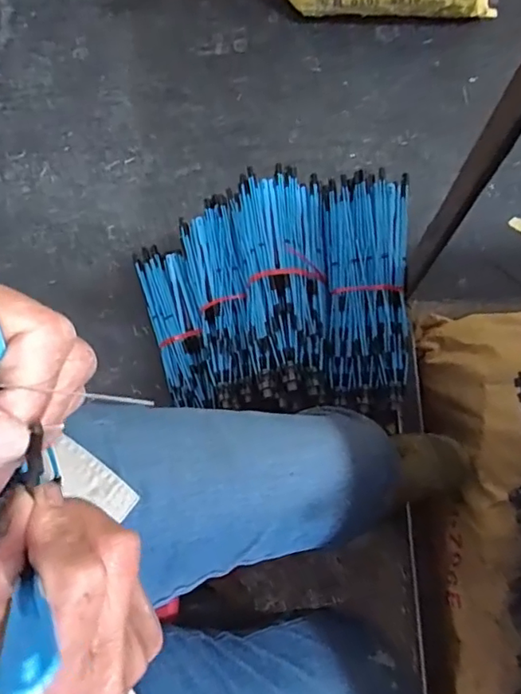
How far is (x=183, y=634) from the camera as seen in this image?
0.435 m

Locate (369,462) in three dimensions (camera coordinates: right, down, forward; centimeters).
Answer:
(8.7, 9.3, 44.6)

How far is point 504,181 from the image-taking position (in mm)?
1089

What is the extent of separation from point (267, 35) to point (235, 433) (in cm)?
102.1

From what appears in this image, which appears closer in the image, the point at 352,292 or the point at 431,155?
the point at 352,292

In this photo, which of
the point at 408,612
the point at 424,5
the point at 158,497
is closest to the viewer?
the point at 158,497

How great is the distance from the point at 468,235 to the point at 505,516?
54.9cm

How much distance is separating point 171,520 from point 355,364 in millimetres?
405

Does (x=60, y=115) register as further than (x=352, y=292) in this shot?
Yes

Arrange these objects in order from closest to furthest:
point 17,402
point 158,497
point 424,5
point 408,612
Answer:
point 17,402, point 158,497, point 408,612, point 424,5

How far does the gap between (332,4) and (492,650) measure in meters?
1.142

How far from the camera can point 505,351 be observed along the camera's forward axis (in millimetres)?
807

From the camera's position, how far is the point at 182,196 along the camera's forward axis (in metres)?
1.082

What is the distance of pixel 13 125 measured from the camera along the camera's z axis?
3.737 ft

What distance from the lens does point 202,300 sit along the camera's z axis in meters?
0.876

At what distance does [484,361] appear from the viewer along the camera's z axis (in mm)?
811

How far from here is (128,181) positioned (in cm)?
109.5

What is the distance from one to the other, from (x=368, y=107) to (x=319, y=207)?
0.456 meters

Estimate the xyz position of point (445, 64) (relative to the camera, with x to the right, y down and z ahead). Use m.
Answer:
(0.373, -0.568, 1.123)

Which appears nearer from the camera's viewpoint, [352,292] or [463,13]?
[352,292]

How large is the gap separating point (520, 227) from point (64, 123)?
0.905 m

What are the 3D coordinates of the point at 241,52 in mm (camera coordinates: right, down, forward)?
(-38, -604, 1145)

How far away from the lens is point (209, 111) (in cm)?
111.4
